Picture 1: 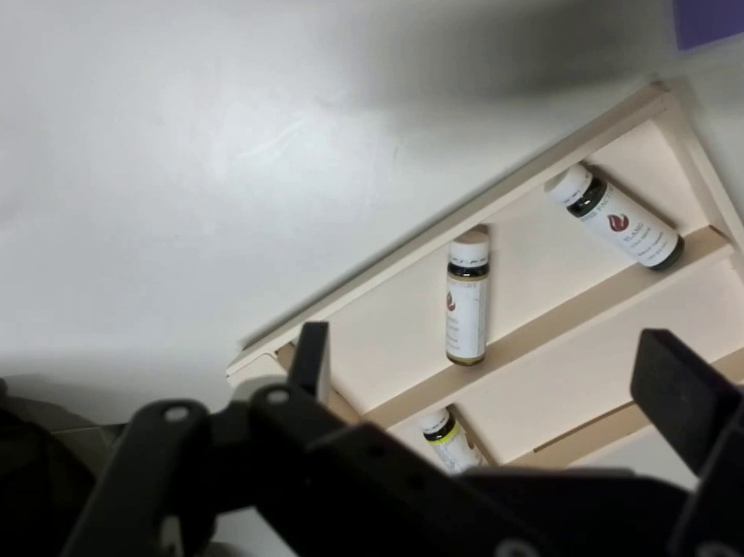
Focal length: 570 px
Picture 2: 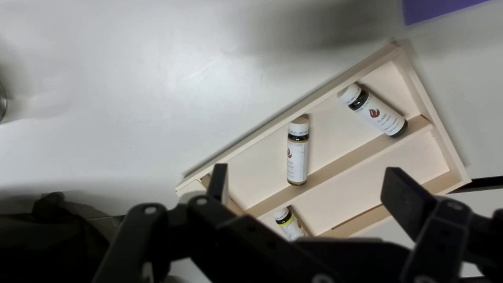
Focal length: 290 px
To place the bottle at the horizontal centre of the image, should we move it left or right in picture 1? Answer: left
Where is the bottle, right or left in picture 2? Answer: right
